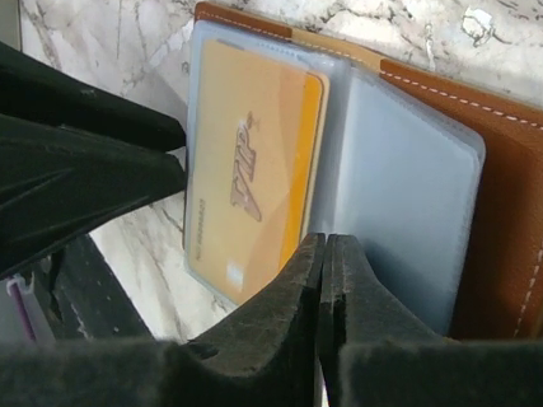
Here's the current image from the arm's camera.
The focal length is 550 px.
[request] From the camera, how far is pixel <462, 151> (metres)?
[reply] Around 0.109 m.
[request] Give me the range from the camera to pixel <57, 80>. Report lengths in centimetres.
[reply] Depth: 20.7 cm.
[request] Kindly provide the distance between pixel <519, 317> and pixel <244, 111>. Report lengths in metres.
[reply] About 0.100 m, straight-line.
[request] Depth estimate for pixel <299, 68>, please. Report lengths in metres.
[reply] Looks like 0.148 m.
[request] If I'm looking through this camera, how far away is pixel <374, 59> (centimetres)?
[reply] Looks like 14.0 cm.
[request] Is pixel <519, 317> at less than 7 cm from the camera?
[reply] No
